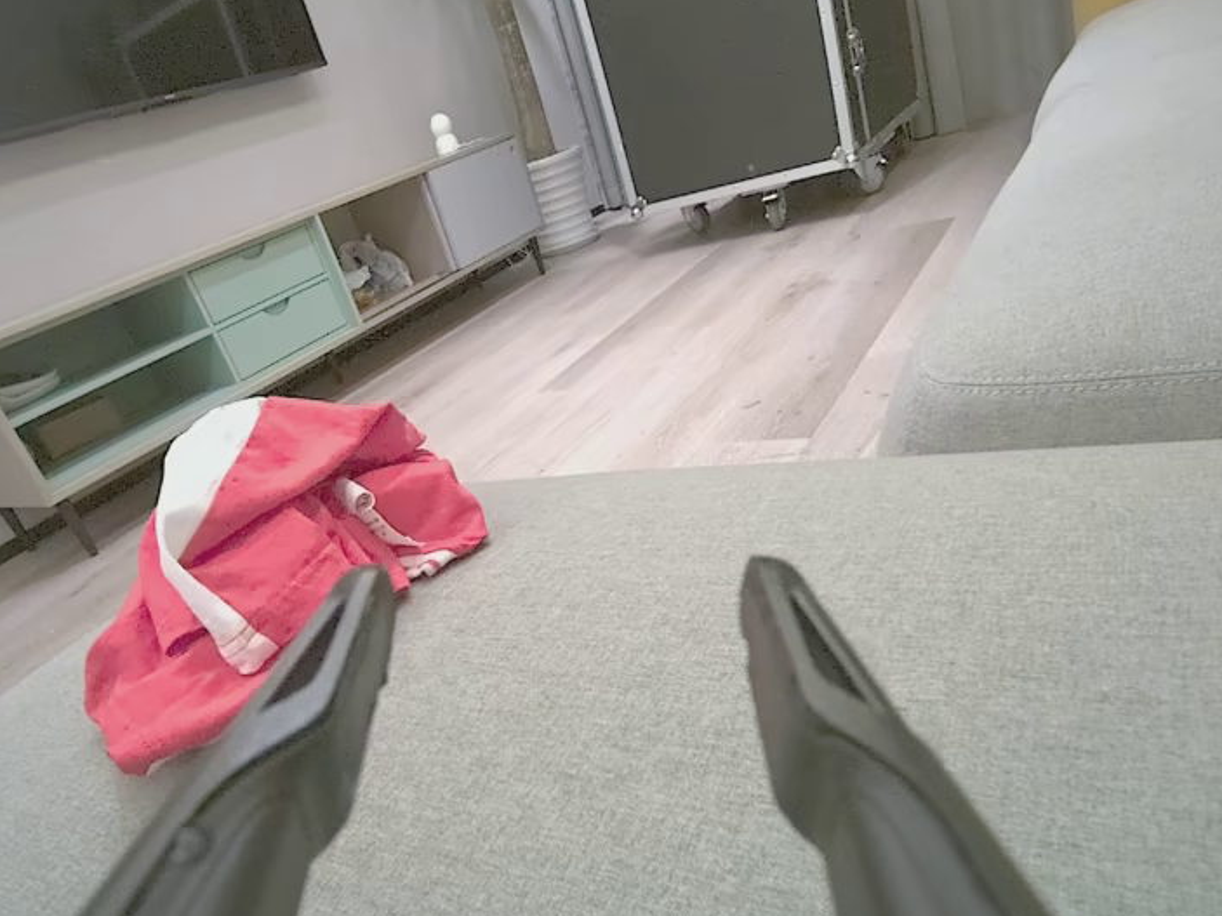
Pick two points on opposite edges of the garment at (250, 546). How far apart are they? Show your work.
Physical span ~ 19.7 cm
Endpoints: (86, 666), (413, 428)
Apparent span = sqrt((413 - 86)**2 + (666 - 428)**2) = 404 px
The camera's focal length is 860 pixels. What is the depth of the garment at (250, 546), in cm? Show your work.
Depth = focal length * physical span / apparent span = 860 * 19.7 / 404 = 41.9 cm
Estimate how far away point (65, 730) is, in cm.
41.5
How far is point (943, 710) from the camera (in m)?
0.237
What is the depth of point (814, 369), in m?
1.522
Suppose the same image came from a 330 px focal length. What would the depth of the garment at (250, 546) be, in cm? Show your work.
Depth = focal length * physical span / apparent span = 330 * 19.7 / 404 = 16.1 cm
